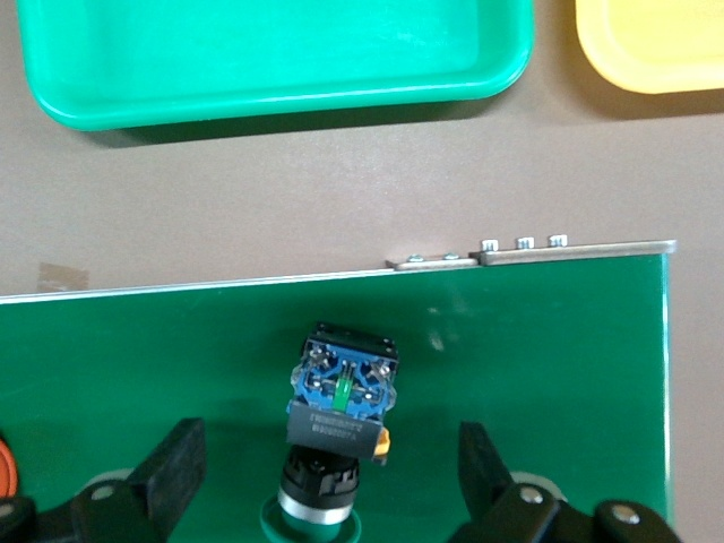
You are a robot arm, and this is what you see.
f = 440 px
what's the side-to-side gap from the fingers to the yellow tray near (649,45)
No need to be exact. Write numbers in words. Sixteen centimetres right.
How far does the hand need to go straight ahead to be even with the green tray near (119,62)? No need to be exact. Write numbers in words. Ten centimetres.
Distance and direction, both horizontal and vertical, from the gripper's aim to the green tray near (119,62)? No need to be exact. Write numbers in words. Twelve centimetres left and seventeen centimetres up.
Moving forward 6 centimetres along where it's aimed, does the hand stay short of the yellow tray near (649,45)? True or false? True.
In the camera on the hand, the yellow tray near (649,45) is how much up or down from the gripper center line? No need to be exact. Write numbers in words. Seventeen centimetres up.
